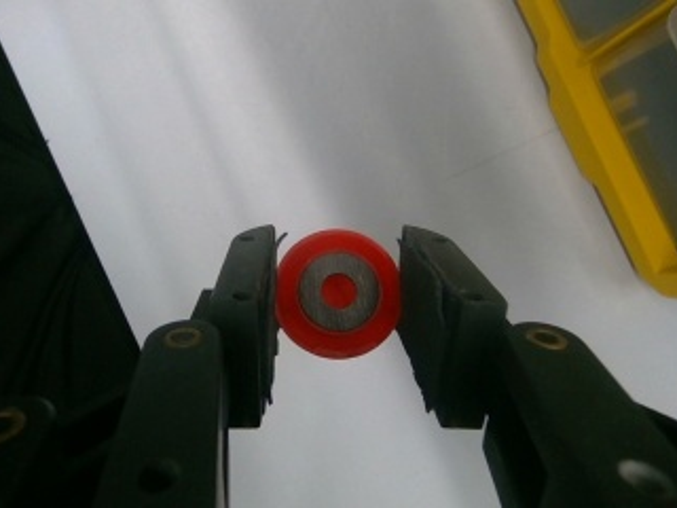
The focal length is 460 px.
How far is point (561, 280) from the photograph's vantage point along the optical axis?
0.286m

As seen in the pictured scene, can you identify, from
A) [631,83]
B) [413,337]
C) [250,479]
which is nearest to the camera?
[413,337]

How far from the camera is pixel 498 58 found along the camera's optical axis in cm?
28.2

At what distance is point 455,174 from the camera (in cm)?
28.1

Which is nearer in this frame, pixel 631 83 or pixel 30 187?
pixel 631 83

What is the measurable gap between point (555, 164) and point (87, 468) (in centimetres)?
29.0

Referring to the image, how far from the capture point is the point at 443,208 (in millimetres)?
281

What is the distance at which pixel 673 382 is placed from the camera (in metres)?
0.290

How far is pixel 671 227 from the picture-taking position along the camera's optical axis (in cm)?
25.9

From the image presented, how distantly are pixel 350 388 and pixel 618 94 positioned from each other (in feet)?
0.708

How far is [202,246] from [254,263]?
0.643ft

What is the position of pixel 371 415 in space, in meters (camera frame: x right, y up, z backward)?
(0.019, -0.097, -0.279)

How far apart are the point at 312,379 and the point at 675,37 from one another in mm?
235

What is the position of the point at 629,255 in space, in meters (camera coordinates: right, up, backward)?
(0.166, -0.001, -0.276)

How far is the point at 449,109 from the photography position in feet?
0.920

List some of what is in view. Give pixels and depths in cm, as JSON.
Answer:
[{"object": "small red wheel", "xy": [339, 293], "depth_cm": 9.1}, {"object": "organizer", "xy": [635, 136], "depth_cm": 25.2}]

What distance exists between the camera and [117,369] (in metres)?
0.328

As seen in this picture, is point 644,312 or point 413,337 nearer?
point 413,337
